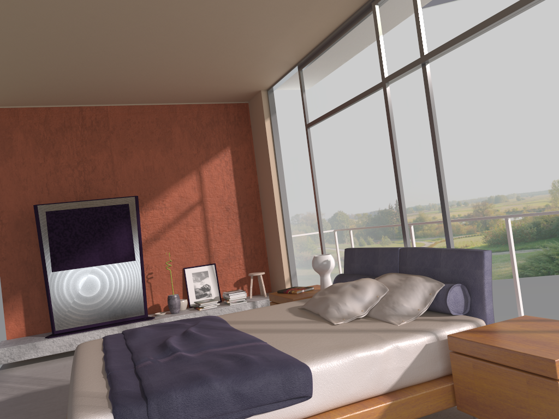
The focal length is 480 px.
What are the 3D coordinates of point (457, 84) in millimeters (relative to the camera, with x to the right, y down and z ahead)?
(8065, -5644, 21906)

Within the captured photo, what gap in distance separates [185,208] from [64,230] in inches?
64.1

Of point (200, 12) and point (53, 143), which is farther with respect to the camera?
point (53, 143)

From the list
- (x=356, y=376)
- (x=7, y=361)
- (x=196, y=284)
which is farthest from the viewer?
(x=196, y=284)

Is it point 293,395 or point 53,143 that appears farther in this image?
point 53,143

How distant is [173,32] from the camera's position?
14.9 ft

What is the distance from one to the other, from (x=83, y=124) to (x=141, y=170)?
951 millimetres

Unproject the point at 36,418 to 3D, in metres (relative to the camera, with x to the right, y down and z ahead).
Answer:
(-1.87, 1.61, 3.73)

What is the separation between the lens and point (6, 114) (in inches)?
240

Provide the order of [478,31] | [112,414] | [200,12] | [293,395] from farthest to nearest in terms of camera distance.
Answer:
[200,12] > [478,31] > [293,395] > [112,414]

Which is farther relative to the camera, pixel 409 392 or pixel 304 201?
pixel 304 201

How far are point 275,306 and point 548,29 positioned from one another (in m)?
22.1

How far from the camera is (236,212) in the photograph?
7117 mm

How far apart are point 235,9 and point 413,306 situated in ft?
9.55

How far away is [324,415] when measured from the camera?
2322 mm

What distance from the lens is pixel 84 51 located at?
15.4ft

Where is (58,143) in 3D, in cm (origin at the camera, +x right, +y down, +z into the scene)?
(-288, -85, 629)

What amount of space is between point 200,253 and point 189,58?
2796mm

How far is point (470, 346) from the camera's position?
7.77ft

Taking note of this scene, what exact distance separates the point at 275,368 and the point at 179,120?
525 cm

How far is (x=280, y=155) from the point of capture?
6.79 meters

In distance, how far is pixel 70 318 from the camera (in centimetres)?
574

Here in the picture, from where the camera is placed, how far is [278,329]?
3138mm
